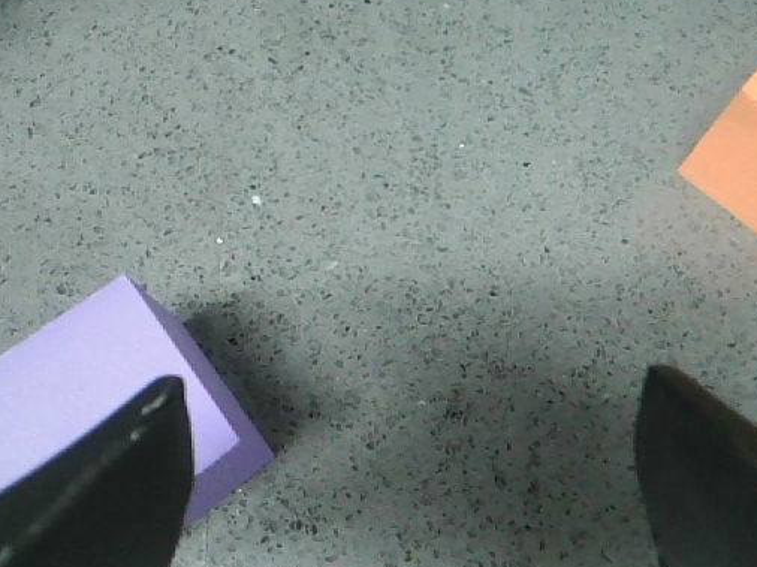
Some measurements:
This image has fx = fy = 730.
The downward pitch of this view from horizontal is 74°.
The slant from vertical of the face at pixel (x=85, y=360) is 90°.
